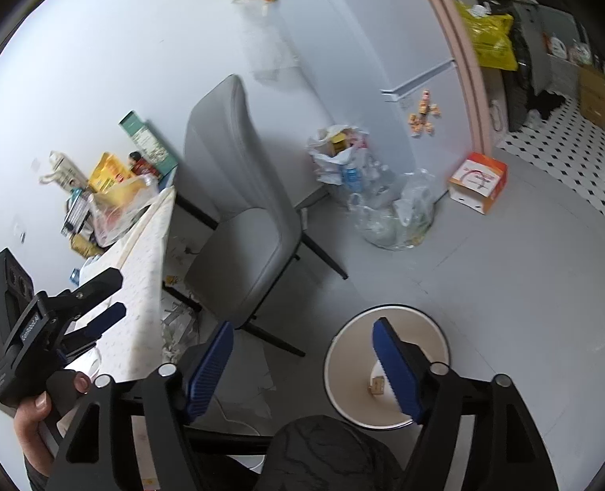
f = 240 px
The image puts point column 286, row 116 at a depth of one hundred nine centimetres.
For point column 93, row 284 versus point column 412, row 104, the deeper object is point column 412, row 104.
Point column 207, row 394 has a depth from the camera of seven centimetres.
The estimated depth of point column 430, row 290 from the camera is eighty-one centimetres.
